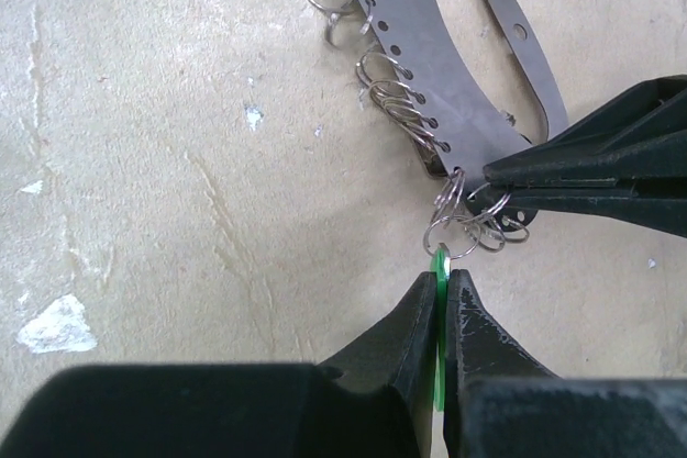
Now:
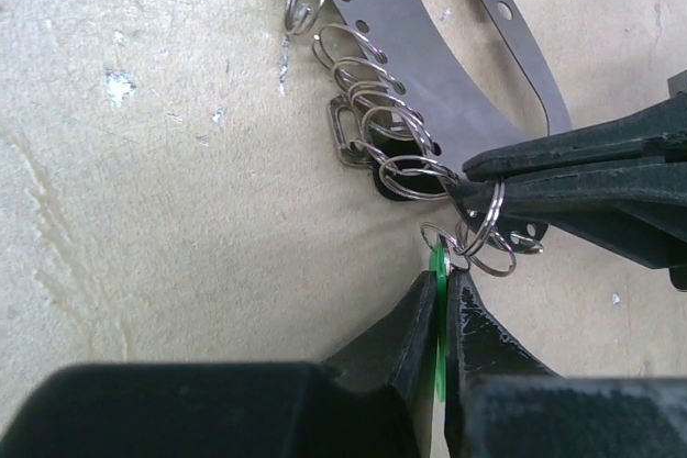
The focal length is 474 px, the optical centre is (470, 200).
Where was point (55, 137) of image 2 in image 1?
[218, 155]
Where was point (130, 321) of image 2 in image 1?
[272, 280]
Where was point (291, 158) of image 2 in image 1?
[372, 158]
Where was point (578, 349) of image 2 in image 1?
[617, 307]
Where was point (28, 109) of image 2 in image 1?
[201, 137]
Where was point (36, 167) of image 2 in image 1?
[209, 176]
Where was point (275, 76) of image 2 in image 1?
[355, 96]
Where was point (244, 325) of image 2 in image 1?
[346, 284]
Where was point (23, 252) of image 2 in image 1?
[206, 233]
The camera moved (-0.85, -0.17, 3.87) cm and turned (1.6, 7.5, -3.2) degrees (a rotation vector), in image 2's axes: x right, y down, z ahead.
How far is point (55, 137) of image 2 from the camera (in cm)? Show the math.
In image 1: (218, 155)
Lens distortion: small
Corrected for the turn = (218, 155) rotated by (-1.6, -7.5, 3.2) degrees = (136, 148)
Parallax in x = 136 - 55 = 81 px
Pixels from centre = 136 - 470 = -334 px
Depth = (focal length * move right - pixels from centre * move ahead) / parallax = (474 * (-0.85) - (-334) * 3.87) / 81 = (-402.9 - (-1292.58)) / 81 = 889.68 / 81 = 11.0 cm
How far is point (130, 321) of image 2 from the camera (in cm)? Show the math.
In image 1: (272, 280)
Lens distortion: small
Corrected for the turn = (272, 280) rotated by (-1.6, -7.5, 3.2) degrees = (188, 286)
Parallax in x = 188 - 130 = 58 px
Pixels from centre = 188 - 470 = -282 px
Depth = (focal length * move right - pixels from centre * move ahead) / parallax = (474 * (-0.85) - (-282) * 3.87) / 58 = (-402.9 - (-1091.34)) / 58 = 688.44 / 58 = 11.9 cm
